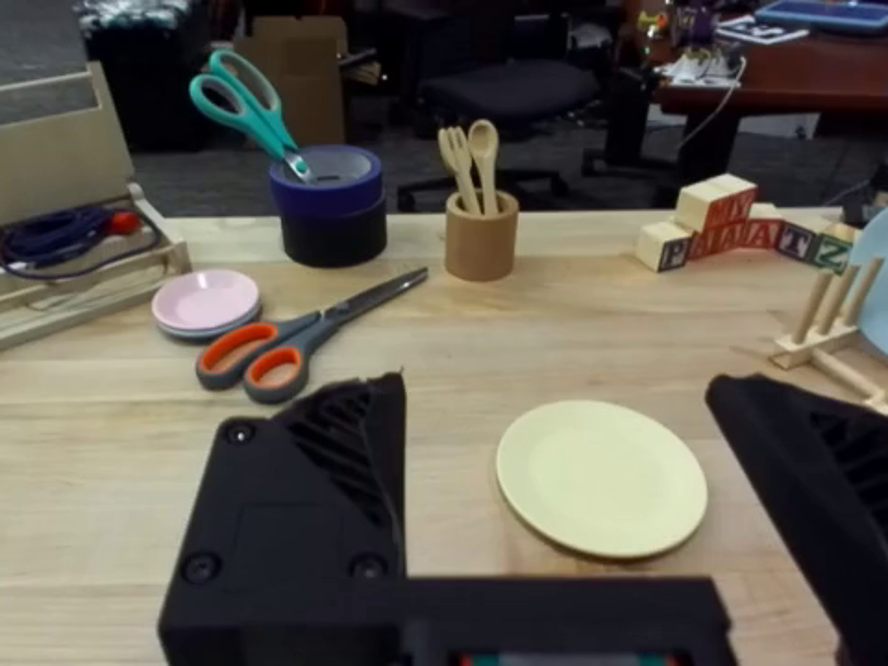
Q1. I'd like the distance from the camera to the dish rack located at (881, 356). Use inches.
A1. I'd estimate 18.6 inches.

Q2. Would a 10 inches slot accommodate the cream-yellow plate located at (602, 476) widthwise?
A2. yes

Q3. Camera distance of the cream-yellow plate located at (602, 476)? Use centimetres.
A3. The depth is 38.0 centimetres.

